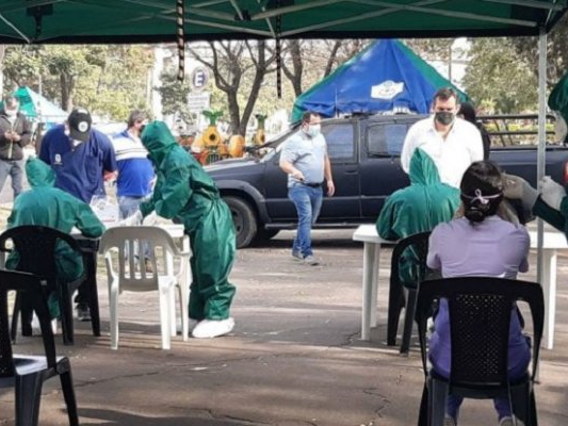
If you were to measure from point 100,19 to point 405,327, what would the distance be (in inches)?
124

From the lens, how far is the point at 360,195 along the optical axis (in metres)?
14.9

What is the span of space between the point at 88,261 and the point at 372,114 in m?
7.91

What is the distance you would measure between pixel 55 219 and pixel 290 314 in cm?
266

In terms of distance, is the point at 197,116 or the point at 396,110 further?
the point at 197,116

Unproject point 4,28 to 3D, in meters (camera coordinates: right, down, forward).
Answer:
(-2.06, -1.37, 7.87)

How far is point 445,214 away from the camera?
7.49m

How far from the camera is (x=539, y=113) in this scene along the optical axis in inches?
276

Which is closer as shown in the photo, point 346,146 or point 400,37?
point 400,37

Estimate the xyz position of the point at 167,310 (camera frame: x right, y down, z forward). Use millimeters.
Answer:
(-880, 739, 8067)

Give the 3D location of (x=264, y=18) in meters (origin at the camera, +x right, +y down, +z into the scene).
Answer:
(-0.13, -1.27, 6.96)

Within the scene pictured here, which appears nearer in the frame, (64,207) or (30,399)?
(30,399)

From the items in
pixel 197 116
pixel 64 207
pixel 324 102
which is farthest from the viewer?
pixel 197 116

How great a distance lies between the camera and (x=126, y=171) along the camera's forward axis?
38.8 feet

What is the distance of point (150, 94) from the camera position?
7405 centimetres

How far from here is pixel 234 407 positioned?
6.37m

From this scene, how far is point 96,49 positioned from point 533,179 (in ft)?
157

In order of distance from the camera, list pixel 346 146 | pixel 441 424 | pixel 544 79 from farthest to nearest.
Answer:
pixel 346 146
pixel 544 79
pixel 441 424

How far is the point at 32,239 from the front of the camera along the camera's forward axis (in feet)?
25.8

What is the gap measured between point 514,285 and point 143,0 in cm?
321

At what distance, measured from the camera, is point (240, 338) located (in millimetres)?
8604

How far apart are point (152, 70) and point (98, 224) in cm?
6757

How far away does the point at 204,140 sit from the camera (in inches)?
1137
